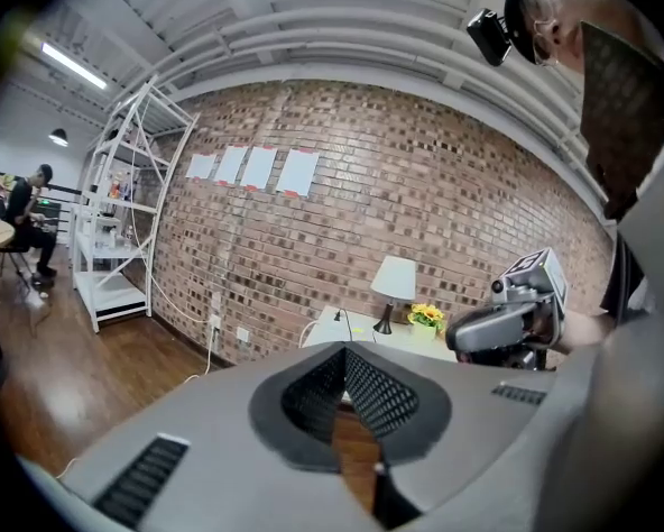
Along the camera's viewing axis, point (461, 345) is 0.122 meters out.
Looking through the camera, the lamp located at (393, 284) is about 0.684 meters away.
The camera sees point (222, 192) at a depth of 1.015 meters.
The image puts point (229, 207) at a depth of 1.013 meters.
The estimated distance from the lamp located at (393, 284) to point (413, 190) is 0.595 meters.
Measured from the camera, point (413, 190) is 0.872 meters away.
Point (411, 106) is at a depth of 0.826 meters.
